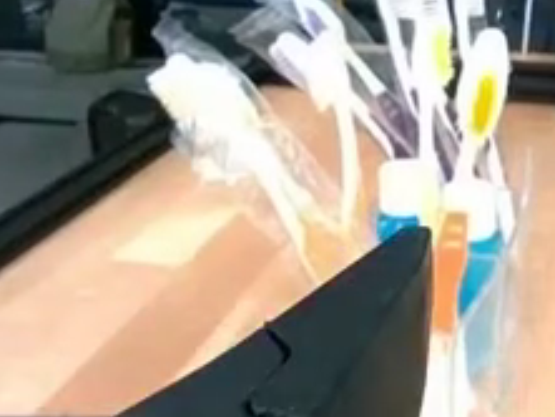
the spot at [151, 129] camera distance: 682 millimetres
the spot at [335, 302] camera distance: 83 millimetres
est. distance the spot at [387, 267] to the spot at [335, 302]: 11 millimetres
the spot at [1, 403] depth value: 413 millimetres
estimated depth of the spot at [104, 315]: 472 millimetres
